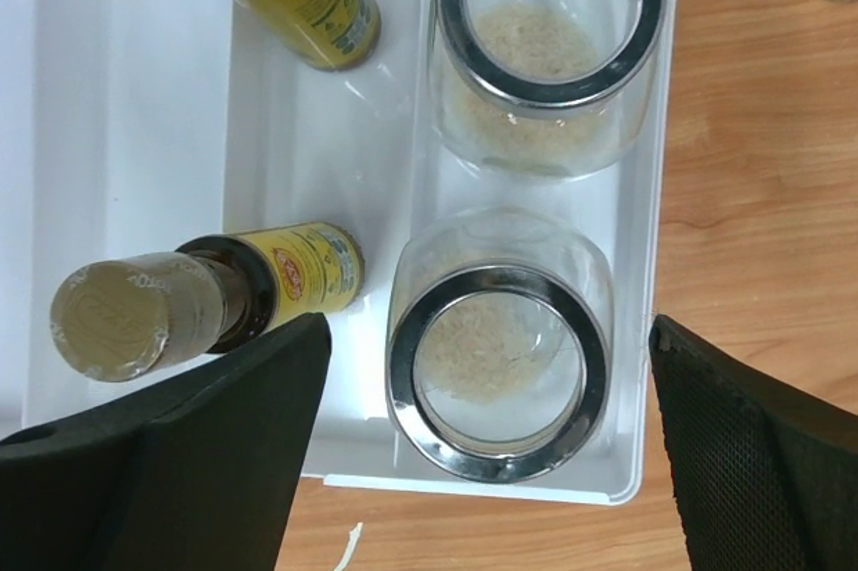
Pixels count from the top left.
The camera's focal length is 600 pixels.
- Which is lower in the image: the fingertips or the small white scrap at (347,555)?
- In the image, the small white scrap at (347,555) appears lower than the fingertips.
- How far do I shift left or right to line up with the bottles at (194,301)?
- Just about 7.0 cm left.
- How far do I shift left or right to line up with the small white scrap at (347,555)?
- Just about 7.4 cm left.
